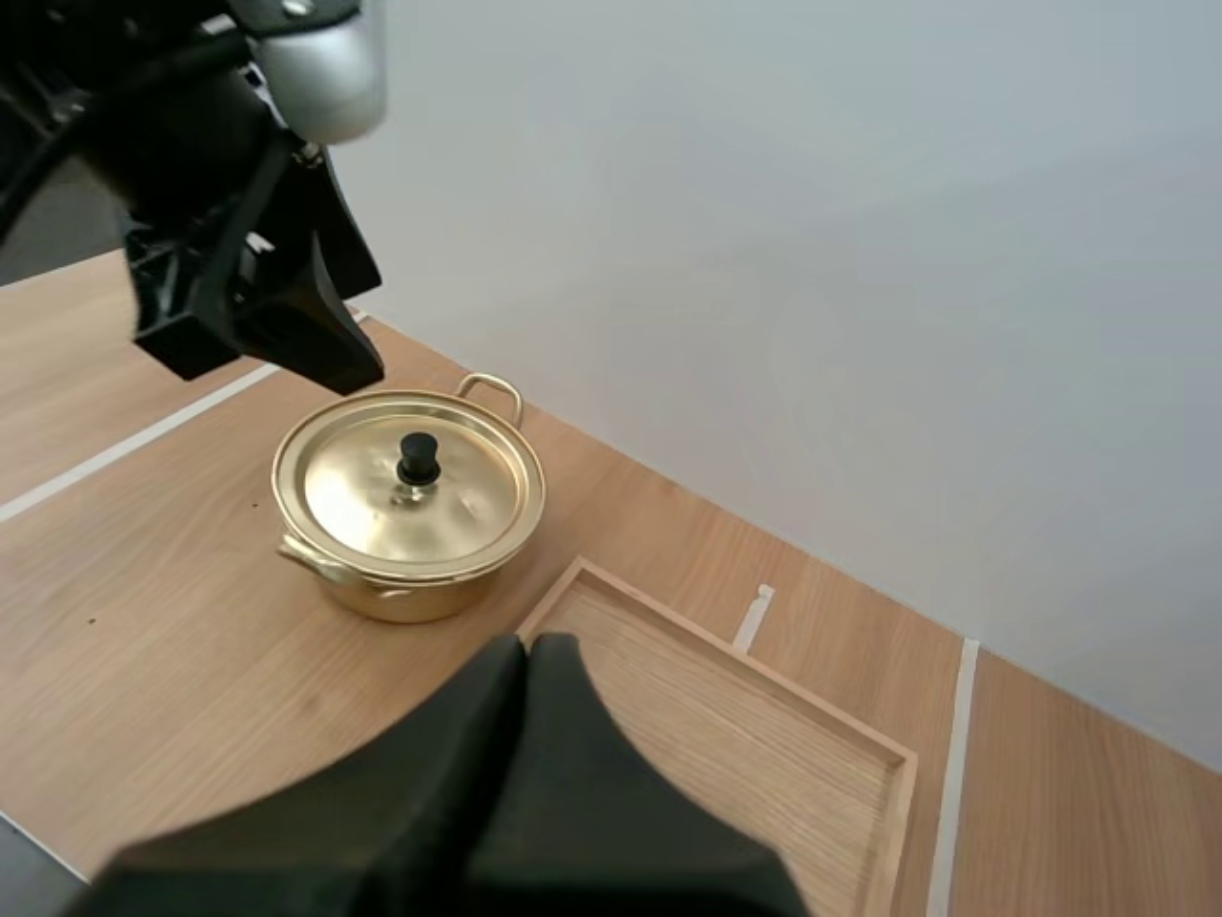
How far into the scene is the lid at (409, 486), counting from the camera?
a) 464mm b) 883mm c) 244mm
a) 464mm
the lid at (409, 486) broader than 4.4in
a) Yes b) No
a) Yes
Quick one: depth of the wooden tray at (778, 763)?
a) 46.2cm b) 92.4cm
a) 46.2cm
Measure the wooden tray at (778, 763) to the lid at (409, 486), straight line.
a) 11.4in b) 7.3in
a) 11.4in
